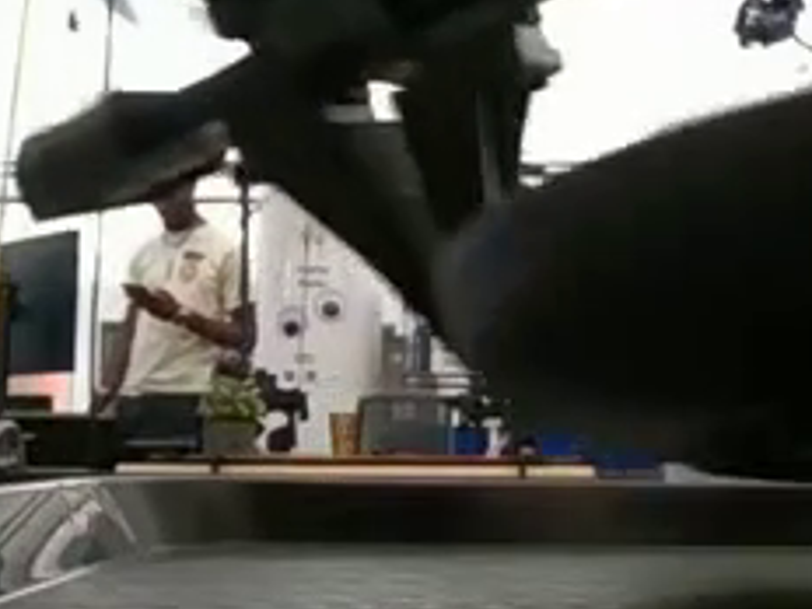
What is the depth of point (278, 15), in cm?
25.5
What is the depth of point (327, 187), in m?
0.255
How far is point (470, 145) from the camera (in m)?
0.245
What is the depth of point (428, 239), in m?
0.269
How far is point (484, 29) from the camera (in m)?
0.248
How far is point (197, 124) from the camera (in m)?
0.284
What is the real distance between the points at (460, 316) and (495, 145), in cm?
4.3
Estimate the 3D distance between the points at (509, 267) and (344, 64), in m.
0.062
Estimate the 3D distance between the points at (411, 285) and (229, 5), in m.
0.074
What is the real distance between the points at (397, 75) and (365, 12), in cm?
7.7
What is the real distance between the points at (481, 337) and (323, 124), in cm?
6.2
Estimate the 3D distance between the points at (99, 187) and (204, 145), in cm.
3.1
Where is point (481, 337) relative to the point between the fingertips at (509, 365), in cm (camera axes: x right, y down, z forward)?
-0.7, -0.7, -0.9
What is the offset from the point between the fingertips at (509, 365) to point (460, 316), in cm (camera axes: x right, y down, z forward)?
-1.2, -1.2, -1.1
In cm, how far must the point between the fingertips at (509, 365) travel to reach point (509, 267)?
2.5
